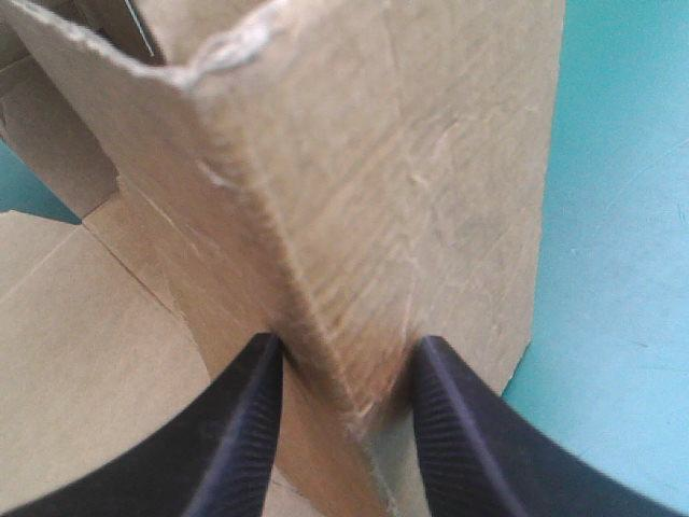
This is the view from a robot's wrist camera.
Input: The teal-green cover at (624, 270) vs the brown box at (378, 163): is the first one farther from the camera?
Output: Yep.
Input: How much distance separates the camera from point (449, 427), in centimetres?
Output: 9.0 centimetres.
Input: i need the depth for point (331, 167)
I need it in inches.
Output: 3.2 inches.
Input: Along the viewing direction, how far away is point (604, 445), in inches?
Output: 7.6 inches.
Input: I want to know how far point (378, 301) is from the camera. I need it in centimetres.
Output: 10.2 centimetres.
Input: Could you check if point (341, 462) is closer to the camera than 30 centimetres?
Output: Yep.
